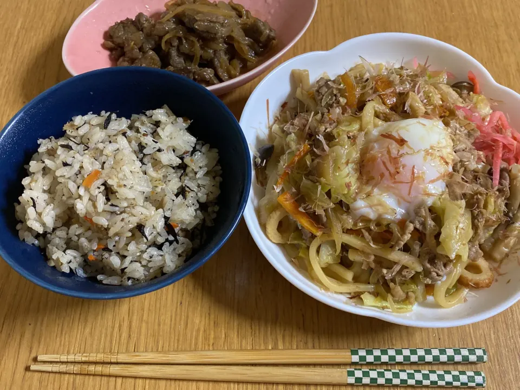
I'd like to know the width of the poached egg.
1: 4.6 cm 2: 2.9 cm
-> 1: 4.6 cm
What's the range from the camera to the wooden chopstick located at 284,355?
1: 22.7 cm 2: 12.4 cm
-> 1: 22.7 cm
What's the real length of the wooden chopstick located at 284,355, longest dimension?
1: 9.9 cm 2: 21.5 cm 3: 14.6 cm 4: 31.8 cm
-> 2: 21.5 cm
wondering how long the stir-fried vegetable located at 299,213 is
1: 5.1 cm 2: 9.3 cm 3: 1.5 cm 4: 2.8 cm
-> 4: 2.8 cm
